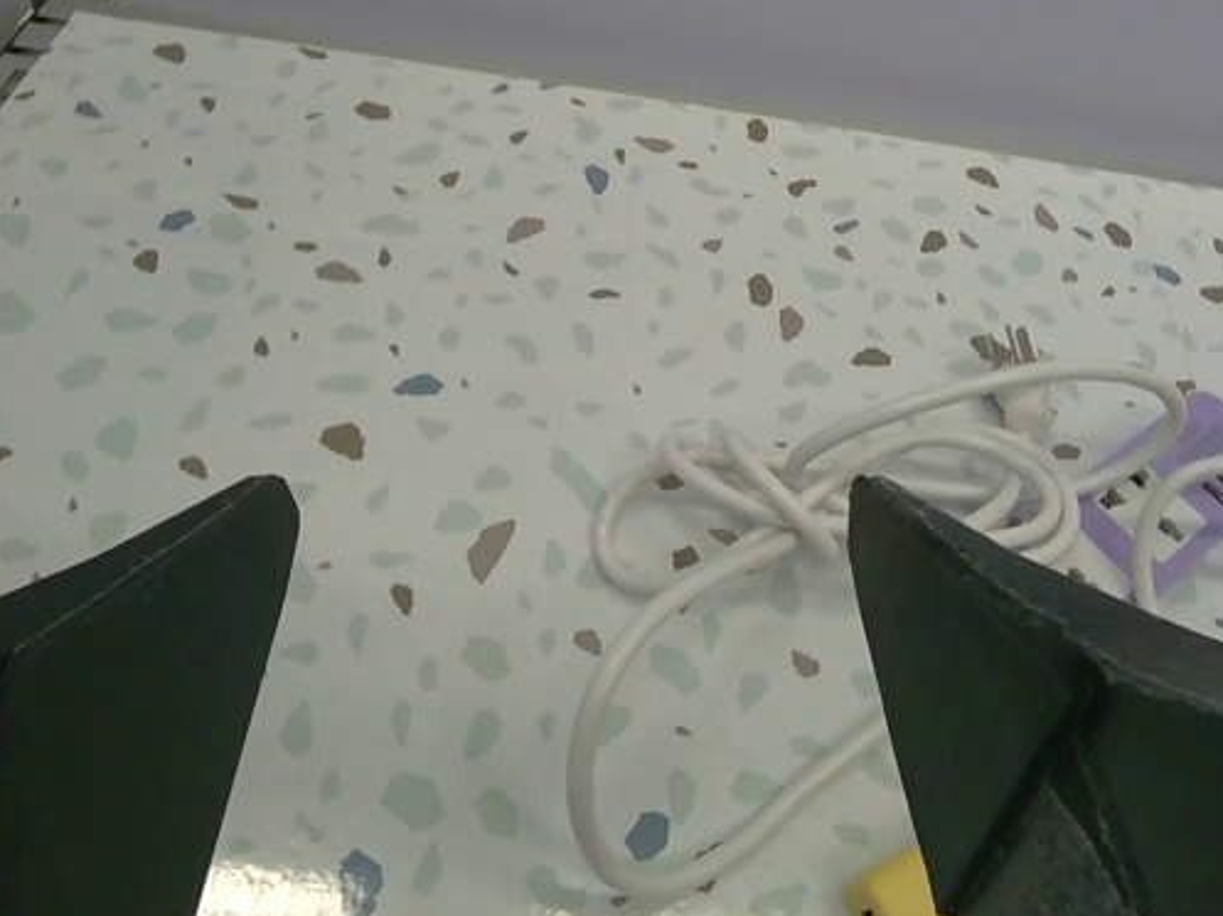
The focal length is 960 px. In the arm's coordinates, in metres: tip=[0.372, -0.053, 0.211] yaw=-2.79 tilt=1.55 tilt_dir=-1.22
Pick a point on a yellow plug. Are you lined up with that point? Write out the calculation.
Yellow plug: pixel (882, 887)
Going straight down, the gripper lands at: (518, 828)
Error right in the picture ≈ 0.106 m
Error up in the picture ≈ -0.019 m
Picture right, in the arm's axes = (cos(yaw), sin(yaw)) = (cos(-2.79), sin(-2.79)) = (-0.939, -0.344)
Picture up, in the arm's axes = (-sin(yaw), cos(yaw)) = (0.344, -0.939)
Move = error right * picture right + error up * picture up = 0.106 * (-0.939, -0.344) + (-0.019) * (0.344, -0.939) = (-0.106, -0.019) m
New position = tip + move = (0.372, -0.053) + (-0.106, -0.019) = (0.266, -0.072) m
Distance to move = sqrt((-0.106)^2 + (-0.019)^2) = 0.108 m
Lined up (within 0.02 m)? 0.108 >= 0.02, so no
